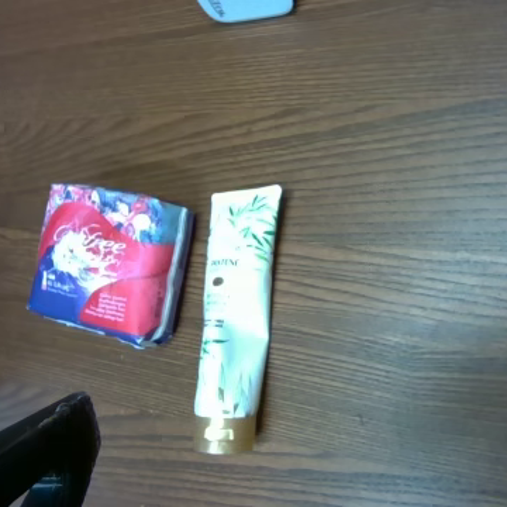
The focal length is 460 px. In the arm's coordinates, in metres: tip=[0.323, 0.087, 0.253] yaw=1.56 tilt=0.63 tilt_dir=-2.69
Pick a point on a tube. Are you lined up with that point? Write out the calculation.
Tube: at (245, 209)
Where the gripper would land if it went straight down: (426, 340)
Offset right in the picture ~ -0.142 m
Offset up in the picture ~ 0.106 m
Picture right, in the arm's axes = (cos(yaw), sin(yaw)) = (cos(1.56), sin(1.56)) = (0.011, 1.000)
Picture up, in the arm's axes = (-sin(yaw), cos(yaw)) = (-1.000, 0.011)
Move = offset right * picture right + offset up * picture up = -0.142 * (0.011, 1.000) + 0.106 * (-1.000, 0.011) = (-0.108, -0.141) m
New position = tip + move = (0.323, 0.087) + (-0.108, -0.141) = (0.215, -0.054) m
Distance to move = sqrt((-0.108)**2 + (-0.141)**2) = 0.178 m
Lined up (within 0.02 m)? 0.178 >= 0.02, so no
